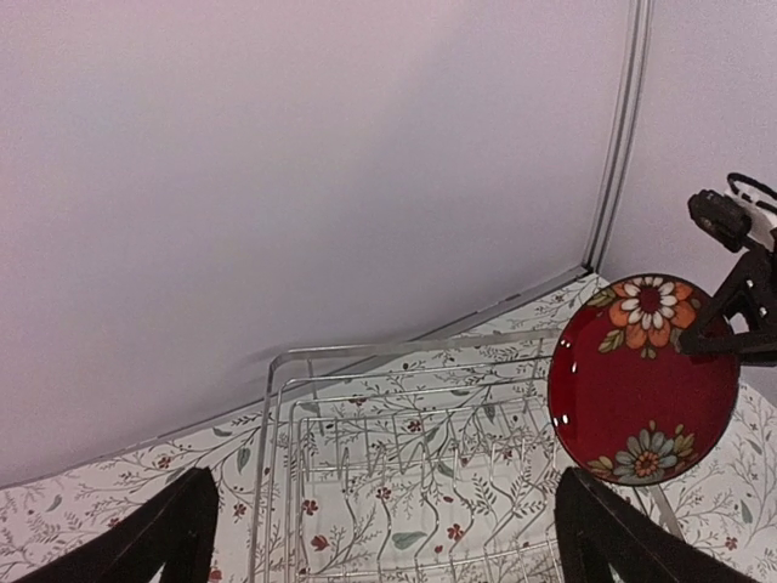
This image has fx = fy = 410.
Q1. In a left-to-right mirrored copy of this picture, which half holds the red plate at (640, 409): left or right?
A1. left

Q2. A crop window starts centred on the image; to move it farther from the red plate at (640, 409), should it slide left or right?
A2. left

